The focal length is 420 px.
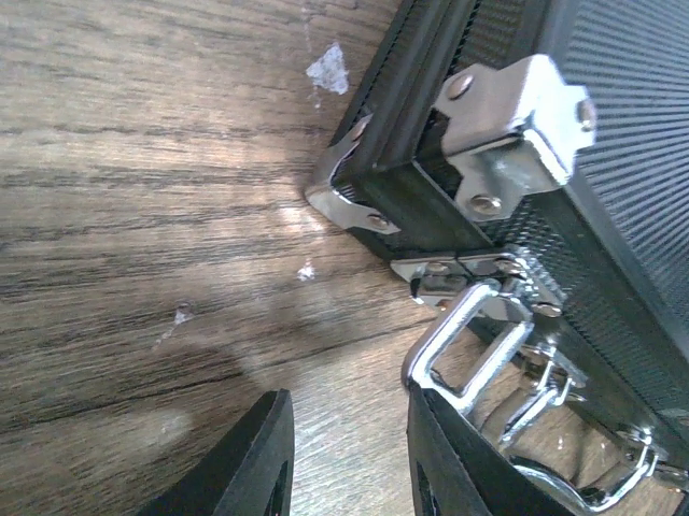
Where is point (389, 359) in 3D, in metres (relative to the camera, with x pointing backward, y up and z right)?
(-0.129, -0.030, 0.012)

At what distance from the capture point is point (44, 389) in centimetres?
7.6

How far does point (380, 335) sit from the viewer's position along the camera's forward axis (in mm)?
127

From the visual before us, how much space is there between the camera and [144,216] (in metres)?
0.088

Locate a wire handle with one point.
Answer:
(465, 342)

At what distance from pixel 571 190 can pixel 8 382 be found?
4.07 inches

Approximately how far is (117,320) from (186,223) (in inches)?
0.98

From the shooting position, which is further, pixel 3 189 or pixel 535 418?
pixel 535 418

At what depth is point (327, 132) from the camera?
119 millimetres

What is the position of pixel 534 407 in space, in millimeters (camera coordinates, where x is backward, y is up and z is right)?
(-138, -48, 61)

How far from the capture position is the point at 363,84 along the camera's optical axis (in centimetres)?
12.4

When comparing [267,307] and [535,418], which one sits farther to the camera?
[535,418]

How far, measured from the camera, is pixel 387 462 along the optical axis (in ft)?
0.413

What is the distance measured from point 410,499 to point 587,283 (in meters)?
0.086

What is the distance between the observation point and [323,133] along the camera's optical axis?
0.118 meters

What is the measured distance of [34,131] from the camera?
0.077 meters

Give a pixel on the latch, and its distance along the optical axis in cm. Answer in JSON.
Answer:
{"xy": [506, 119], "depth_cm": 6.5}

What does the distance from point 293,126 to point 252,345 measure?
58 mm

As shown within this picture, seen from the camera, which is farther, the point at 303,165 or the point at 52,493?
the point at 303,165
